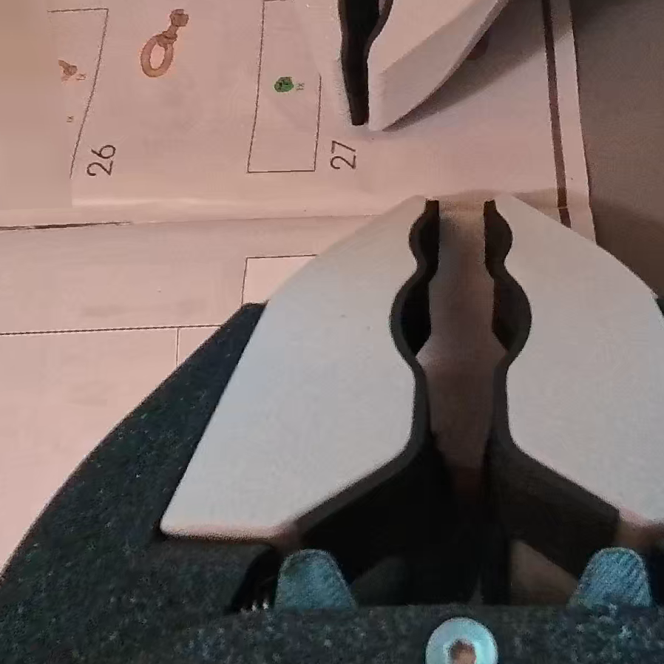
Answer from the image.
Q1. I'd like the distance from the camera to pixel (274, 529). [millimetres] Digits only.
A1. 70

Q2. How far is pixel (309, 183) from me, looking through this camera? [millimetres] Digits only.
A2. 153

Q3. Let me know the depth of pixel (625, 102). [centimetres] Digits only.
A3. 13.5

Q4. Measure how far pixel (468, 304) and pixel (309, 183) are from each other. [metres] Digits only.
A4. 0.051

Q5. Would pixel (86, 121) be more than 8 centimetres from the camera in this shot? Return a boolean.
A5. true

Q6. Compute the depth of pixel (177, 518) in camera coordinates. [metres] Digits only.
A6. 0.074

